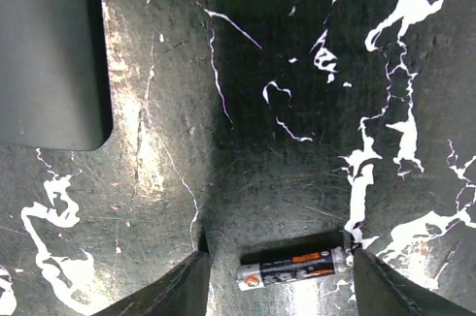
(1) Need the left-right offset of the battery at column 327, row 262 wrt the fingertips. [centimeters]
Solution: 1.7 cm to the right
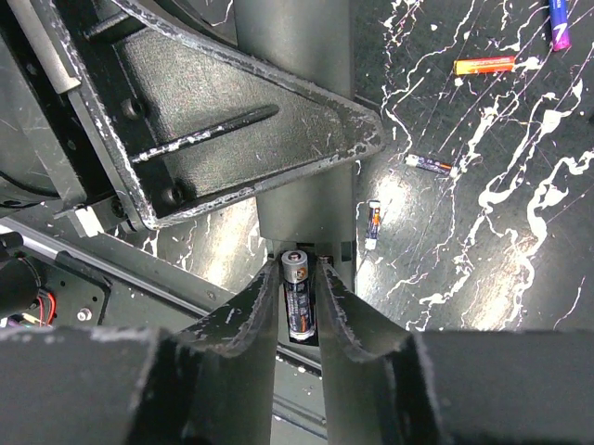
(2) Need the left-right offset of the orange-red battery wrt the fingertips. [centimeters]
Solution: 15.8 cm to the right
